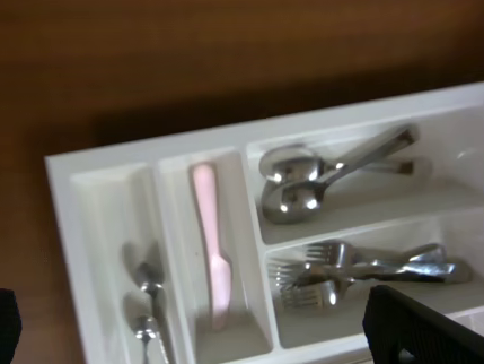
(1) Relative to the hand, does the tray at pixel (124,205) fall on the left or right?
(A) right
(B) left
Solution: (B)
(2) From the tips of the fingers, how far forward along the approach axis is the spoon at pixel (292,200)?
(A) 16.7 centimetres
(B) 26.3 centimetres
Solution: (B)
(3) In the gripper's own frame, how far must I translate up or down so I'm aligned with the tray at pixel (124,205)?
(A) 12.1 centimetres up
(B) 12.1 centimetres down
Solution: (B)
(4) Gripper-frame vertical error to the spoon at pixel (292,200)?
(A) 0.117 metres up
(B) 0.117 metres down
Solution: (B)
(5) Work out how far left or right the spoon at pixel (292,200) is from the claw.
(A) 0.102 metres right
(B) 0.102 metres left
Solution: (A)
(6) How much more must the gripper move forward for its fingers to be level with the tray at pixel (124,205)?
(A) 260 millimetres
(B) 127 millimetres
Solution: (A)
